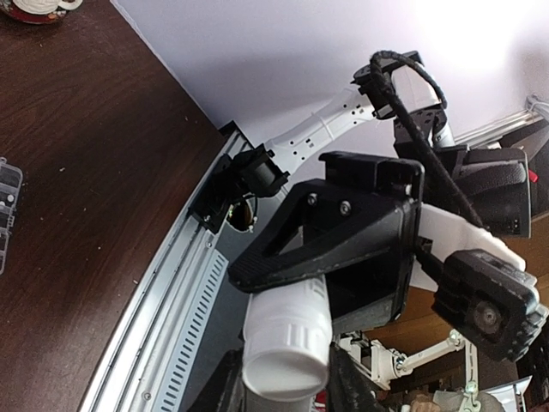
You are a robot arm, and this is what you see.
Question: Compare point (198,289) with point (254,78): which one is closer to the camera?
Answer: point (198,289)

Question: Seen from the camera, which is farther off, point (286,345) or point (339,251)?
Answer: point (339,251)

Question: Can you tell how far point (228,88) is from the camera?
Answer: 0.636 m

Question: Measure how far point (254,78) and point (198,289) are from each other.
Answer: 0.471 m

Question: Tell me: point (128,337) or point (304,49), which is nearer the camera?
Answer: point (128,337)

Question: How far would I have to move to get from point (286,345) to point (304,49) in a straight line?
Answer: 0.617 m

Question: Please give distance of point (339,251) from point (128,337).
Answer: 0.326 m

